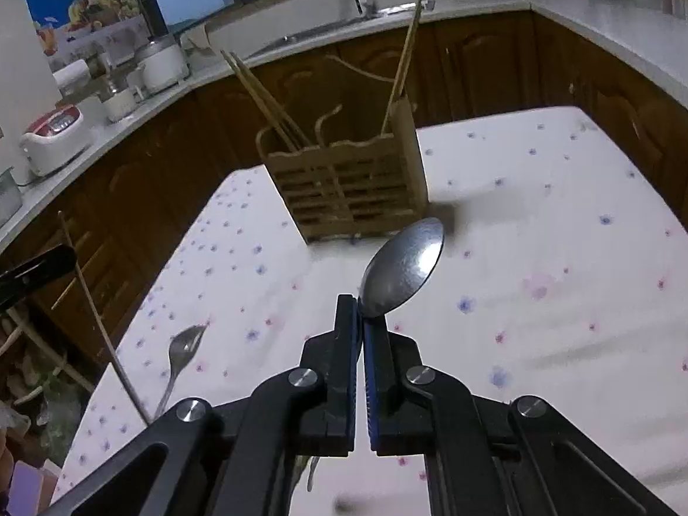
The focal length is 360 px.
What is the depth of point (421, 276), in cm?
9.6
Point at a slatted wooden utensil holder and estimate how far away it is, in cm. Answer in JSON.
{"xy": [345, 186], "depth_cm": 35.7}
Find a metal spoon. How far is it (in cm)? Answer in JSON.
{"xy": [404, 263], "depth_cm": 10.2}
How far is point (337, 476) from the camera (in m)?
0.200
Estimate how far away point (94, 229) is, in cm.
98.6
